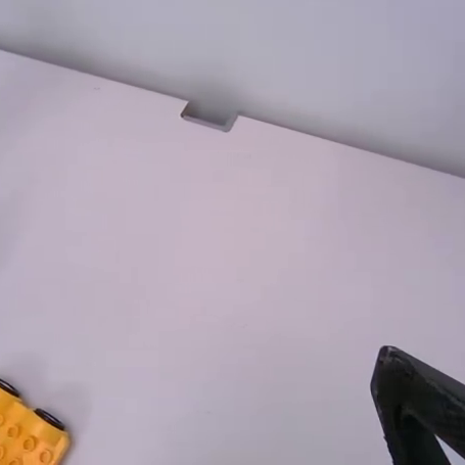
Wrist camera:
| fingertip-to-yellow block at (14, 434) lateral offset | 0.122 m to the left |
| remaining end effector advance to the yellow block at (14, 434) | 0.128 m |
